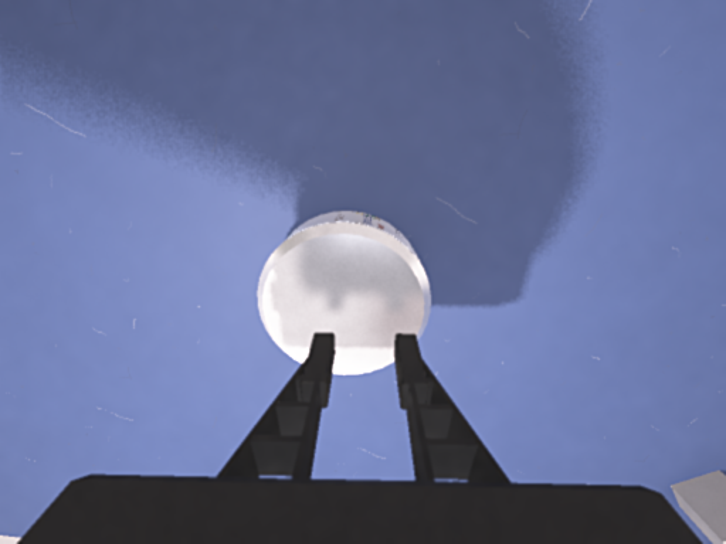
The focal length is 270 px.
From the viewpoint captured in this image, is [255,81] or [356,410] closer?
[255,81]

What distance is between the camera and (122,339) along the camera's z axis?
7.13 inches

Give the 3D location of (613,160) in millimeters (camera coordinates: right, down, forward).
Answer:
(124, -55, 135)

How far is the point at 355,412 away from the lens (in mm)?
205

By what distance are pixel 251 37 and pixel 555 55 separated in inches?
5.21

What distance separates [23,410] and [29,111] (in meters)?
0.223

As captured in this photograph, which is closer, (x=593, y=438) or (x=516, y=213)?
(x=516, y=213)

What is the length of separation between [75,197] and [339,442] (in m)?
0.234

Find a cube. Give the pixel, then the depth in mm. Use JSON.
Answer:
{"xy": [705, 503], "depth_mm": 218}

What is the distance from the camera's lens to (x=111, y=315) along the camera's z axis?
17.4cm

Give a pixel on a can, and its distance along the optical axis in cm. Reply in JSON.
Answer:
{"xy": [345, 289], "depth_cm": 12.6}

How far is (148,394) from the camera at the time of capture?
200 mm

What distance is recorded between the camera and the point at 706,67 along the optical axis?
0.393 feet

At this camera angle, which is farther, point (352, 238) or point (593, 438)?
point (593, 438)

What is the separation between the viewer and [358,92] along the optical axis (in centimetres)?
12.5

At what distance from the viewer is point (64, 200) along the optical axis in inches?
5.74

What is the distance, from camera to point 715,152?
0.437ft

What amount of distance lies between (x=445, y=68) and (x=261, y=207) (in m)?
0.110

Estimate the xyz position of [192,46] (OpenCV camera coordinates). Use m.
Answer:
(-0.075, -0.099, 0.119)
